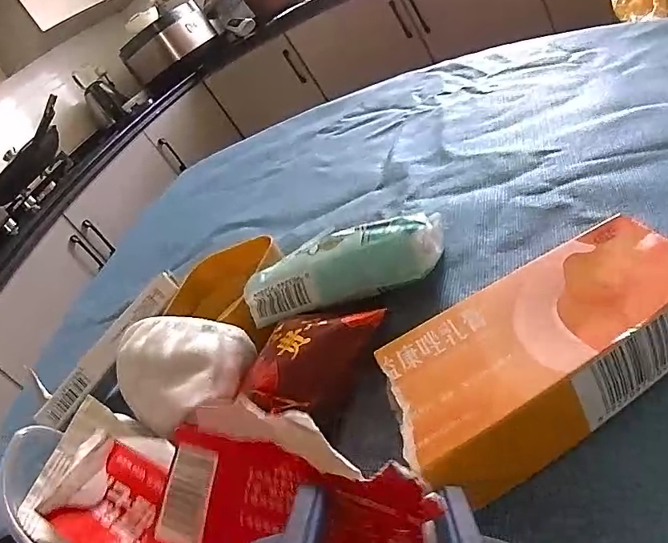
Taking pixel column 641, row 418 as the reference, how far behind it is pixel column 272, row 308 in depth? 0.080m.
Taking pixel column 568, row 207 as the reference, how far behind it is pixel column 369, row 58 in depth? 1.198m.
Taking pixel column 637, row 120 as the reference, how far behind it is pixel column 239, row 13 in depth? 1.535m.
What distance separates pixel column 130, row 134 from the camera? 1.292m.
